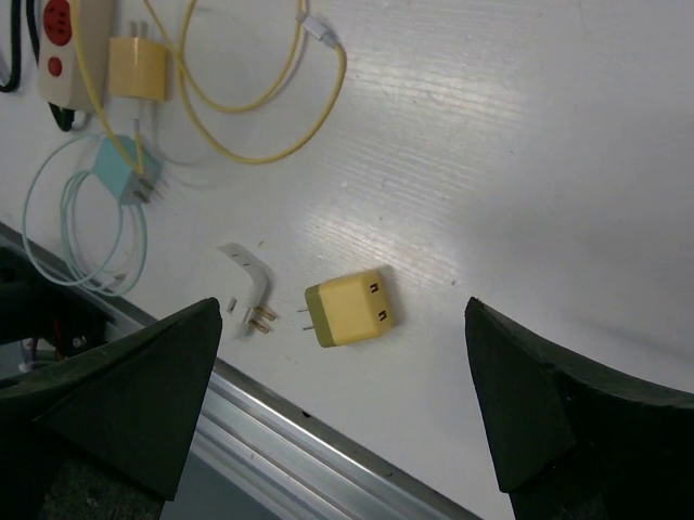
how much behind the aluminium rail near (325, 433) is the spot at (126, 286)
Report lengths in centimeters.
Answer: 8.5 centimeters
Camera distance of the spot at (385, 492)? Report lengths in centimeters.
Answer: 29.7 centimeters
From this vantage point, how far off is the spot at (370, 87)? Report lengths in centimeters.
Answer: 26.0 centimeters
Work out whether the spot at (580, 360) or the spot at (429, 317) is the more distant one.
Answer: The spot at (429, 317)
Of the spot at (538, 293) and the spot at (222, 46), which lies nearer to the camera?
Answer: The spot at (538, 293)
